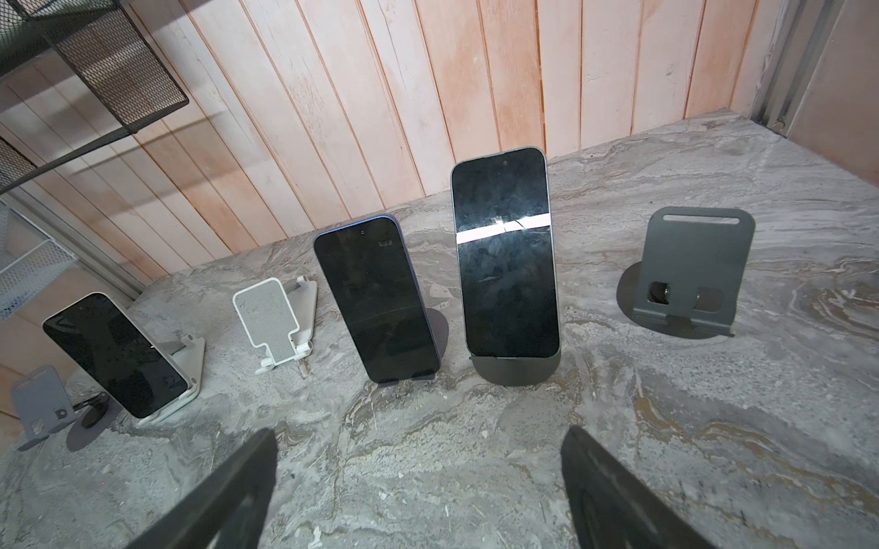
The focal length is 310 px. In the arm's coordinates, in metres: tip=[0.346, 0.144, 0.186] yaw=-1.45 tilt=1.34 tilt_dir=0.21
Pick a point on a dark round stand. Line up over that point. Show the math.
Dark round stand: pixel (679, 326)
Where the gripper would land: below the picture
Gap right in the picture ≈ 0.172 m
Gap up in the picture ≈ 0.124 m
Picture right, in the arm's axes = (cos(yaw), sin(yaw)) = (cos(-1.45), sin(-1.45)) = (0.121, -0.993)
Picture up, in the arm's axes = (-sin(yaw), cos(yaw)) = (0.993, 0.121)
Move = gap right × picture right + gap up × picture up = 0.172 × (0.121, -0.993) + 0.124 × (0.993, 0.121) = (0.144, -0.156) m
Target = tip + move = (0.346, 0.144) + (0.144, -0.156) = (0.490, -0.012) m
Distance to move = √(0.144² + (-0.156)²) = 0.212 m
Already lined up (within 0.02 m)? 0.212 ≥ 0.02, so no
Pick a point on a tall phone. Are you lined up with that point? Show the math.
Tall phone: pixel (499, 184)
Where the gripper would land: below the picture
Gap right in the picture ≈ 0.058 m
Gap up in the picture ≈ 0.175 m
Picture right, in the arm's axes = (cos(yaw), sin(yaw)) = (cos(-1.45), sin(-1.45)) = (0.121, -0.993)
Picture up, in the arm's axes = (-sin(yaw), cos(yaw)) = (0.993, 0.121)
Move = gap right × picture right + gap up × picture up = 0.058 × (0.121, -0.993) + 0.175 × (0.993, 0.121) = (0.181, -0.036) m
Target = tip + move = (0.346, 0.144) + (0.181, -0.036) = (0.527, 0.108) m
Distance to move = √(0.181² + (-0.036)²) = 0.185 m
Lined up (within 0.02 m)? 0.185 ≥ 0.02, so no
